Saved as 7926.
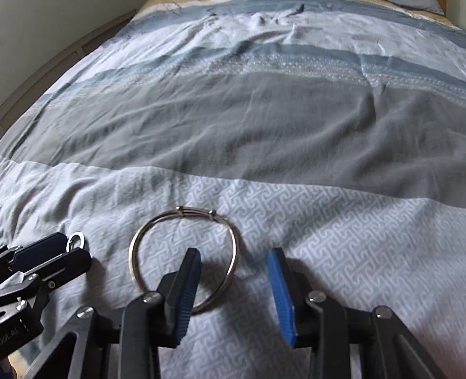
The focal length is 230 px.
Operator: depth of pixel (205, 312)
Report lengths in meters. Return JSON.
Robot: {"answer_m": 0.106}
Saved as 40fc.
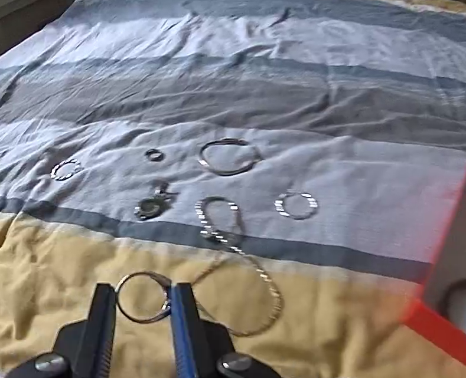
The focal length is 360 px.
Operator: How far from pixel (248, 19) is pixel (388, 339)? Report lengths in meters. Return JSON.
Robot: {"answer_m": 0.873}
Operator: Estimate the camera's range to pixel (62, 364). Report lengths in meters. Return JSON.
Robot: {"answer_m": 0.068}
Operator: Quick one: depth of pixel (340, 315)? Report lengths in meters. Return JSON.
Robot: {"answer_m": 0.270}
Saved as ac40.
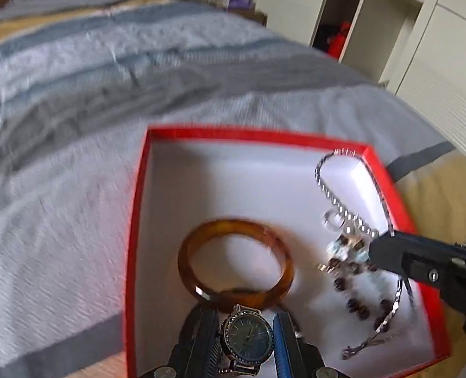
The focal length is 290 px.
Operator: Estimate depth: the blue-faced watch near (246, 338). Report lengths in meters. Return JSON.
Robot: {"answer_m": 0.103}
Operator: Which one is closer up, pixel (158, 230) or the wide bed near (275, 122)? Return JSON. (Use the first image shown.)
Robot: {"answer": "pixel (158, 230)"}
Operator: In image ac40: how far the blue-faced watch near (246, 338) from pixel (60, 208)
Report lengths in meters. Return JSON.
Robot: {"answer_m": 0.187}
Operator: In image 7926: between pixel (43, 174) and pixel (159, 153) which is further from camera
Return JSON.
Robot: {"answer": "pixel (43, 174)"}
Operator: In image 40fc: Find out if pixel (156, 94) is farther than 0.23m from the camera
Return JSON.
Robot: {"answer": true}
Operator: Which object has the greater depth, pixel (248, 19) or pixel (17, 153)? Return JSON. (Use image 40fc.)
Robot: {"answer": "pixel (248, 19)"}
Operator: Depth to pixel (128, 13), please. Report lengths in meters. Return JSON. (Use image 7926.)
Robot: {"answer_m": 1.341}
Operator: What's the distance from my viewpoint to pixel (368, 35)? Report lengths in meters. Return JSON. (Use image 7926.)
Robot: {"answer_m": 0.300}
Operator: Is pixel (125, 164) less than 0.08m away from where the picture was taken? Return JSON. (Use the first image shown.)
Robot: {"answer": false}
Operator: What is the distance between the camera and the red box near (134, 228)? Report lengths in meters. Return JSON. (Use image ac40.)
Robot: {"answer_m": 0.165}
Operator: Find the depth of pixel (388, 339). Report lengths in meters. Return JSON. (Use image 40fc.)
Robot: {"answer_m": 0.256}
